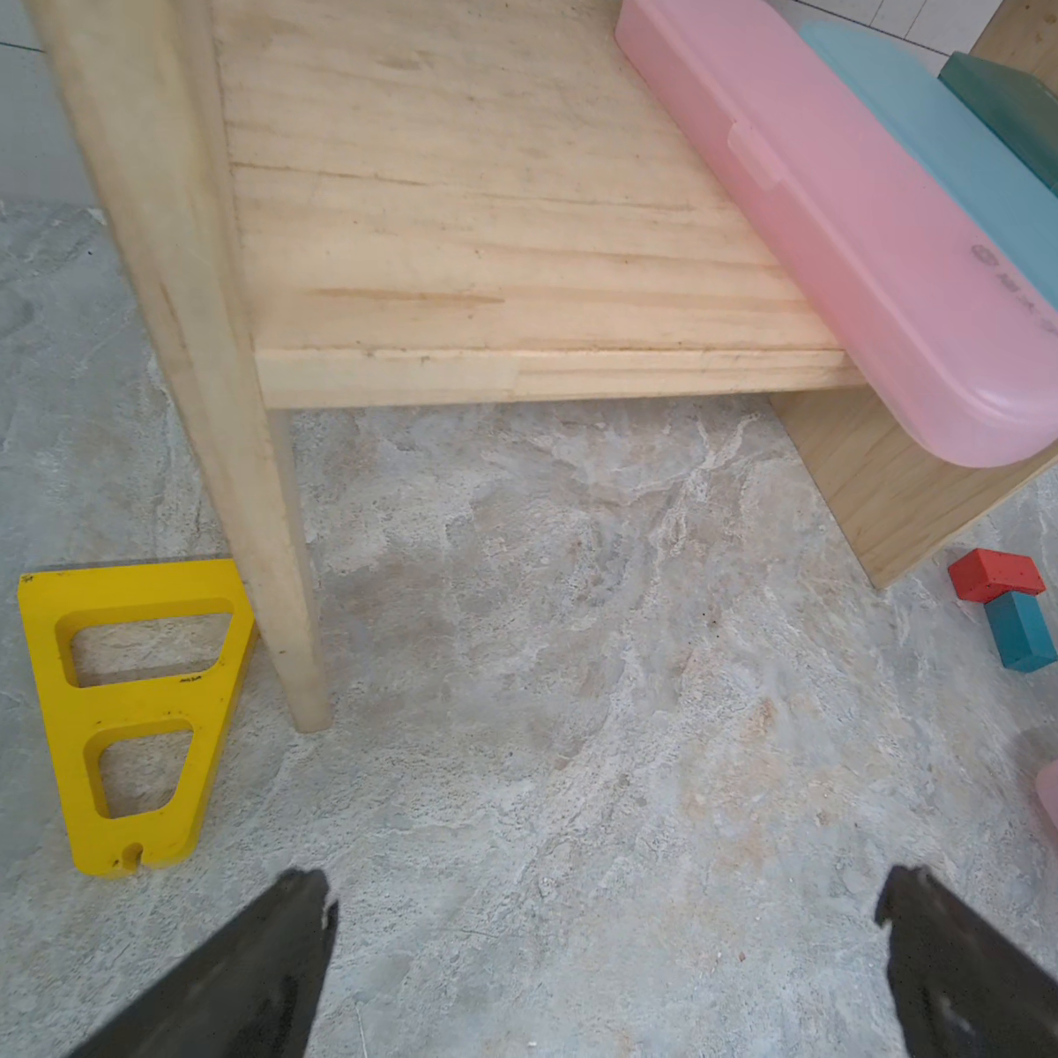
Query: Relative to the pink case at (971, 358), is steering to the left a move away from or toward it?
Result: away from
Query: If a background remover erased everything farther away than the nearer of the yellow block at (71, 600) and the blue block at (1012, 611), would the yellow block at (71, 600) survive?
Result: yes
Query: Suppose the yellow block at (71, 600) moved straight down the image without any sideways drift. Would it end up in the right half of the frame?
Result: no
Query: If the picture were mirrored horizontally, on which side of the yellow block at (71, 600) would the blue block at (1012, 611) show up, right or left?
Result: left
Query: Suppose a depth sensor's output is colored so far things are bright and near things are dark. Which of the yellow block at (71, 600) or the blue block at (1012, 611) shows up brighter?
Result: the blue block
